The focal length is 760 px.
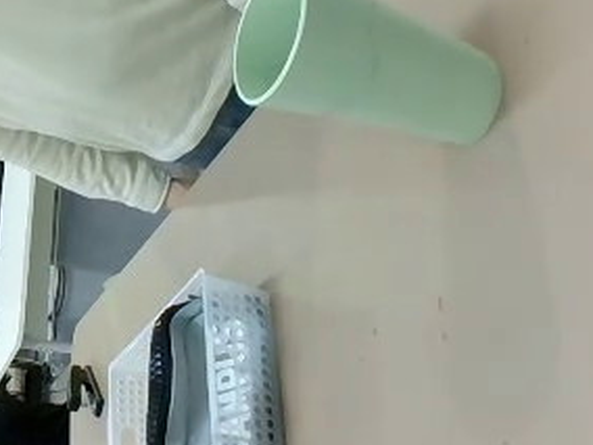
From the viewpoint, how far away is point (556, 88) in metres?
0.41

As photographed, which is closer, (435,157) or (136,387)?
(435,157)

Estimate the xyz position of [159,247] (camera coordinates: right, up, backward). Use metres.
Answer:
(-0.166, -0.030, -0.918)

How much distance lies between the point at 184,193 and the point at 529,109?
555 millimetres

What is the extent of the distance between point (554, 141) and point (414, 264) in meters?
0.14

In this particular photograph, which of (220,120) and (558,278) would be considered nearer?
(558,278)

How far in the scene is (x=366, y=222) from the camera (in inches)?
21.90

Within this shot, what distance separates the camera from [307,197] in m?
0.63

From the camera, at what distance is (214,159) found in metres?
0.90

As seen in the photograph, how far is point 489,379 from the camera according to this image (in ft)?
1.40

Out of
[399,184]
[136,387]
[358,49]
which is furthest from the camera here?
[136,387]

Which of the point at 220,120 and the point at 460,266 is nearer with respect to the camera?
the point at 460,266

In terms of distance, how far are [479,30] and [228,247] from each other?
35.9 cm

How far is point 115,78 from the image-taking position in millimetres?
753

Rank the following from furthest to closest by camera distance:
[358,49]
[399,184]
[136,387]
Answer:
[136,387] > [399,184] > [358,49]

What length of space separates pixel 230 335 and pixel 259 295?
5.3 cm

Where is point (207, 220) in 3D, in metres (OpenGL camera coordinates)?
(-0.094, 0.003, -0.807)

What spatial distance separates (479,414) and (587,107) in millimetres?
183

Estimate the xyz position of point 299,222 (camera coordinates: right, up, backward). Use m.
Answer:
(0.003, 0.000, -0.641)

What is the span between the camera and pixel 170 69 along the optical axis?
0.77 m

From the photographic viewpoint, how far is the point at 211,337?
0.61 m

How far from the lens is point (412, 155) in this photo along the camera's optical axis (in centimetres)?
52.1

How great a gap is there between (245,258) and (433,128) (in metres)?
0.32
